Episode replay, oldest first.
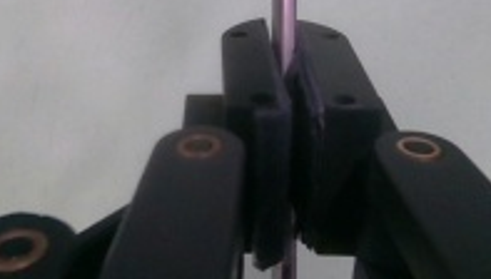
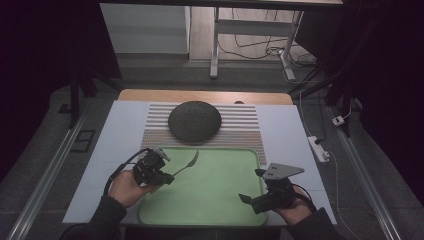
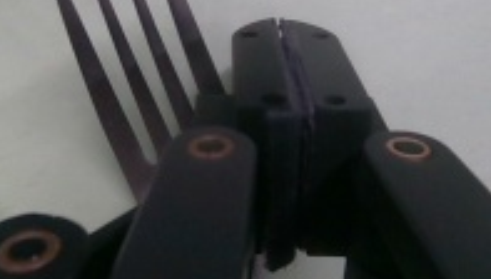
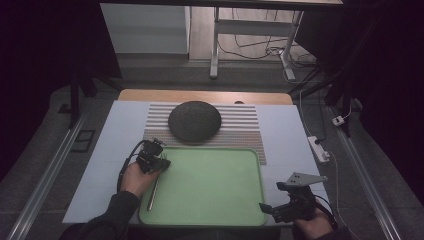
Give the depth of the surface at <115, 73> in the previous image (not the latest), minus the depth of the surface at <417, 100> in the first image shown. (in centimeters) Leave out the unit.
-6.3
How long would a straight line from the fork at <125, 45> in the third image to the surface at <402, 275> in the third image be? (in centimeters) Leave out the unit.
6.4
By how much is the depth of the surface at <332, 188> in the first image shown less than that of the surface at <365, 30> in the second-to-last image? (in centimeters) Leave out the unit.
2.9
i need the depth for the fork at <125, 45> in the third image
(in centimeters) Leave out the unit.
10.2
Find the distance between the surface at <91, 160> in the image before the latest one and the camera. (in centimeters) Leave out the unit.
10.0
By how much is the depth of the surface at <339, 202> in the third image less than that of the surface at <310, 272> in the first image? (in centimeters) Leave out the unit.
7.2
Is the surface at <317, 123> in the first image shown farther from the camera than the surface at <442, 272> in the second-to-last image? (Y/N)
Y
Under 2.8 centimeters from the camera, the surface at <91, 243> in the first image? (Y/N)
N
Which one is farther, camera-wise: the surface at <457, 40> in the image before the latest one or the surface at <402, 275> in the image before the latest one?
surface at <457, 40> in the image before the latest one
